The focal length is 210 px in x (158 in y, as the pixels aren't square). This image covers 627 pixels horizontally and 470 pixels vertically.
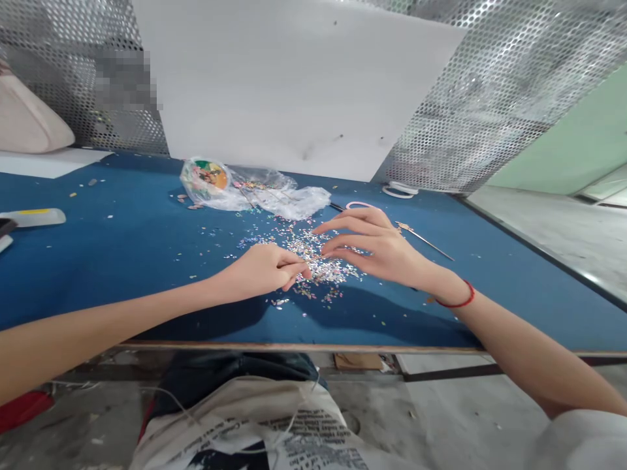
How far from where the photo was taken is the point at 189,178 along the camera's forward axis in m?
0.37

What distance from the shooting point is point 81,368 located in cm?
68.0

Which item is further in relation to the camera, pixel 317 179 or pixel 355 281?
pixel 317 179

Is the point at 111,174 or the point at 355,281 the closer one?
the point at 355,281

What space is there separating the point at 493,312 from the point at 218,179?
1.596ft

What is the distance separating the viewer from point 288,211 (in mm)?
426

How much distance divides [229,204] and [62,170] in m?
0.40

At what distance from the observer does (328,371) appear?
92.0 cm

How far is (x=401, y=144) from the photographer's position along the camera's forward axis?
631 millimetres

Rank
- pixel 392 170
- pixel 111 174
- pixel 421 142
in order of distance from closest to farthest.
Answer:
1. pixel 111 174
2. pixel 421 142
3. pixel 392 170

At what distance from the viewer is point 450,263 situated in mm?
426

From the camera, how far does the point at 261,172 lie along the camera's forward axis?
0.56 meters

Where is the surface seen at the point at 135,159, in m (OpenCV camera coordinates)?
(-0.486, -0.276, 0.500)

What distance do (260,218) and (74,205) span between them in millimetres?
331

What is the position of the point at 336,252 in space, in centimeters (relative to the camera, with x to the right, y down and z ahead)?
(2.6, 2.8, 26.1)

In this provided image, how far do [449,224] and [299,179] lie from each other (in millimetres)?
423

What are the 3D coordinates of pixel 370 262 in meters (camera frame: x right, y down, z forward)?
(0.061, 0.041, 0.247)

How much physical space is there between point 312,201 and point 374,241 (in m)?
0.25

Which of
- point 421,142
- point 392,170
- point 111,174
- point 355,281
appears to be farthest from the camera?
point 392,170

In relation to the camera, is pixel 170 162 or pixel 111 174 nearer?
pixel 111 174

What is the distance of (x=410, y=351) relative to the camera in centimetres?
26.1

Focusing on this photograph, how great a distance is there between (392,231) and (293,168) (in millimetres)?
505

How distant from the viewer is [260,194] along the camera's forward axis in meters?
0.47
